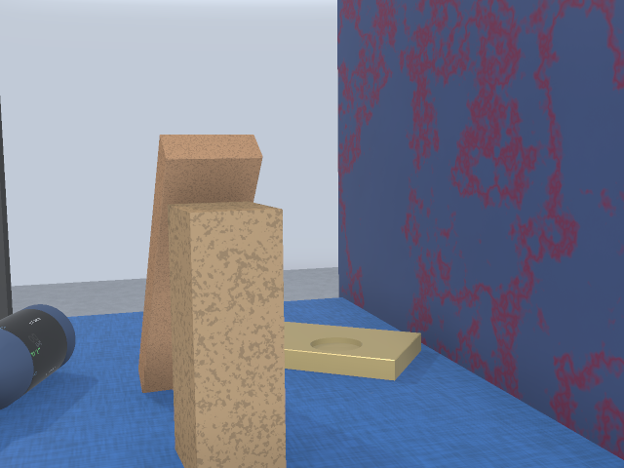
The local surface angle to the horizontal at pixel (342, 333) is 2 deg.
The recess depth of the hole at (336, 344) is 0.4 centimeters.
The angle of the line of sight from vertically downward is 83 deg.
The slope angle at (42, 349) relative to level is 74 deg.
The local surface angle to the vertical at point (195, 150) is 53 deg.
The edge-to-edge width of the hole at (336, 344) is 3.7 centimeters.
